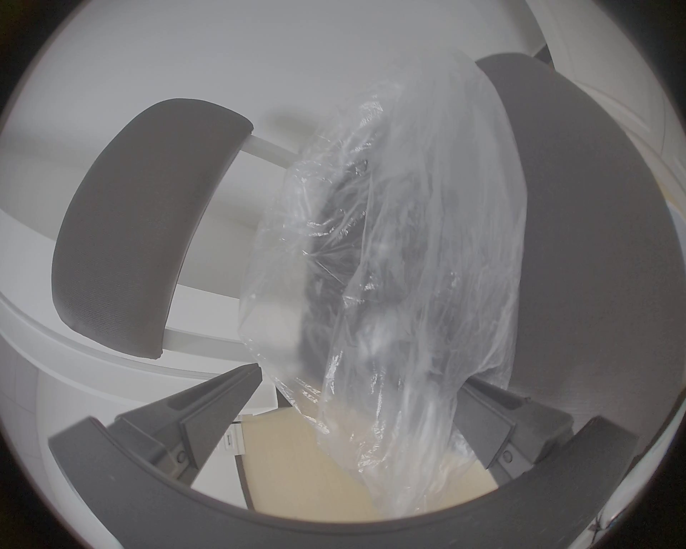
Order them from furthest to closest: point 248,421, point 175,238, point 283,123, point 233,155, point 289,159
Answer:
point 248,421
point 283,123
point 289,159
point 233,155
point 175,238

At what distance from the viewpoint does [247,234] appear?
0.524 meters

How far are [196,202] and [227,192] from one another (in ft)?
1.049

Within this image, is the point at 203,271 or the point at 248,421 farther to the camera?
the point at 248,421

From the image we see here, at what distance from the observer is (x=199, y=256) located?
1.191ft

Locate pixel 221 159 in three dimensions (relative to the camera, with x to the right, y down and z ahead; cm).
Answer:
(-17.4, -16.7, 21.1)

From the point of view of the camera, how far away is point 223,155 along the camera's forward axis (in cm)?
21.2

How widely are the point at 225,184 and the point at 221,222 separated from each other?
11.4cm

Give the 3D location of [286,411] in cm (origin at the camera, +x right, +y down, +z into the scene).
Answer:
(-34.6, 85.4, 96.5)

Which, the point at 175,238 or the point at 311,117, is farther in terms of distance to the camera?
the point at 311,117

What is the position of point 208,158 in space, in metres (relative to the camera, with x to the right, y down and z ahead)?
(-0.187, -0.163, 0.195)

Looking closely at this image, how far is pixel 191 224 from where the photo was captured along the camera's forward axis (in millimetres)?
191

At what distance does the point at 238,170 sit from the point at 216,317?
392mm

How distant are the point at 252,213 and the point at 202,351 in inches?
17.65

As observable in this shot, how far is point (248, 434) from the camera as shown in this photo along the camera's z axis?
1.332 m

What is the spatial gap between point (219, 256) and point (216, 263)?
0.027m

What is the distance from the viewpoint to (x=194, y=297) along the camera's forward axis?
329mm

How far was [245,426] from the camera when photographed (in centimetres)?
144.3

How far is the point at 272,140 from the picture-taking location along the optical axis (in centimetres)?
38.7

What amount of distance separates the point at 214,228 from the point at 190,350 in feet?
1.292

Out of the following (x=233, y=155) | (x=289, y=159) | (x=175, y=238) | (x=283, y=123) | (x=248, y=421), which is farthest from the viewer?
(x=248, y=421)

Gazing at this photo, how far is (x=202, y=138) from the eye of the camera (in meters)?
0.189

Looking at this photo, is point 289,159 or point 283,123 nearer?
point 289,159
